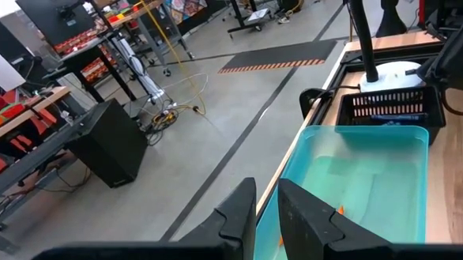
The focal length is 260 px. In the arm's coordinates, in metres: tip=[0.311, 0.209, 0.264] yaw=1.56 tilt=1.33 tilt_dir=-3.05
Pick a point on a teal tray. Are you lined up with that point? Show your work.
Teal tray: at (358, 165)
Where the gripper would land if lowered straight down: below the picture
Error right in the picture: about 0.091 m
Error up in the picture: about 0.255 m
Picture right, in the arm's axes = (cos(yaw), sin(yaw)) = (cos(1.56), sin(1.56)) = (0.011, 1.000)
Picture up, in the arm's axes = (-sin(yaw), cos(yaw)) = (-1.000, 0.011)
Move = error right * picture right + error up * picture up = 0.091 * (0.011, 1.000) + 0.255 * (-1.000, 0.011) = (-0.254, 0.094) m
Target = tip + move = (0.311, 0.209) + (-0.254, 0.094) = (0.057, 0.303) m
Distance to move = sqrt((-0.254)^2 + 0.094^2) = 0.271 m
Lined up (within 0.02 m)? 0.271 >= 0.02, so no
